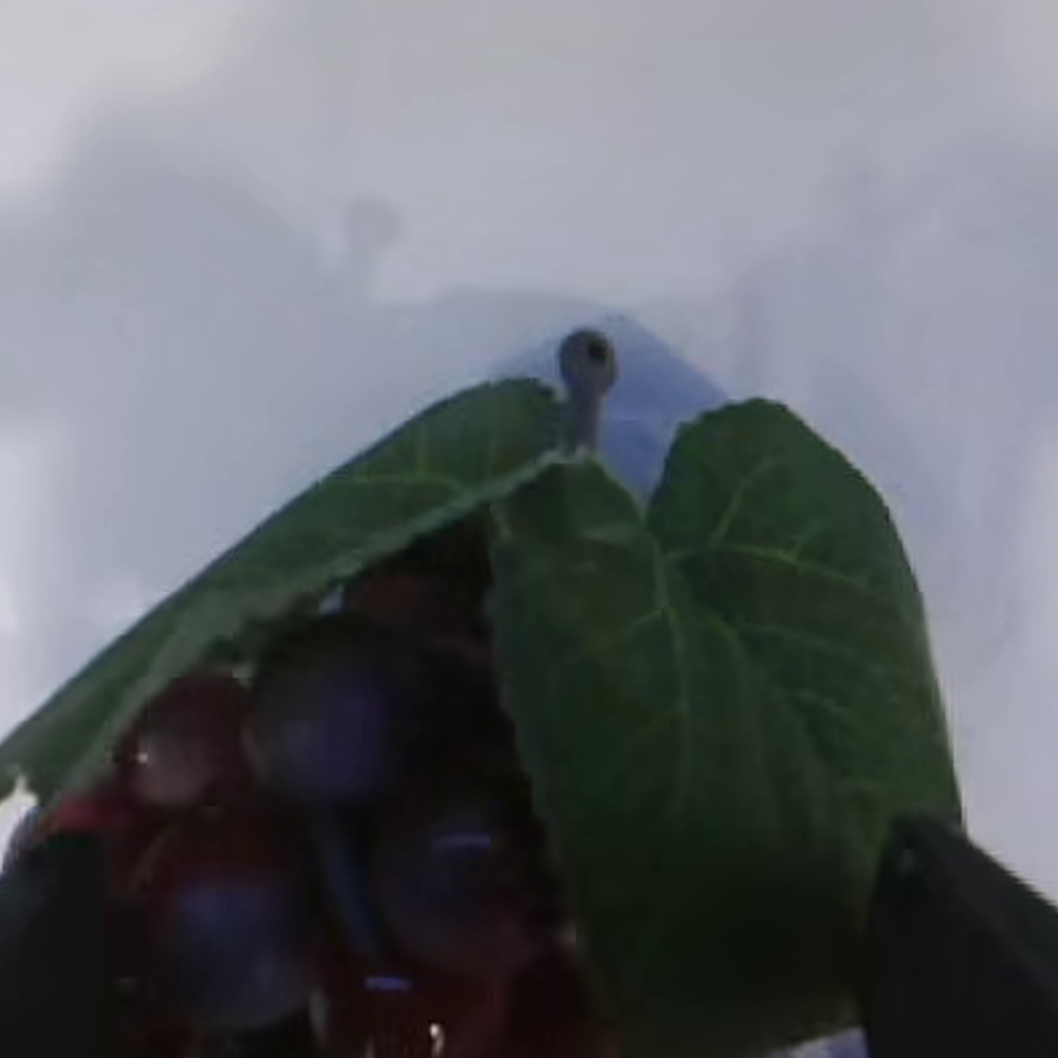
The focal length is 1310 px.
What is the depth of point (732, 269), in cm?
16.4
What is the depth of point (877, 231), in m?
0.162
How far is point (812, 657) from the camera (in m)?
0.128
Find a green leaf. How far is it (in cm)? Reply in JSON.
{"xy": [689, 810], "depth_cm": 10.8}
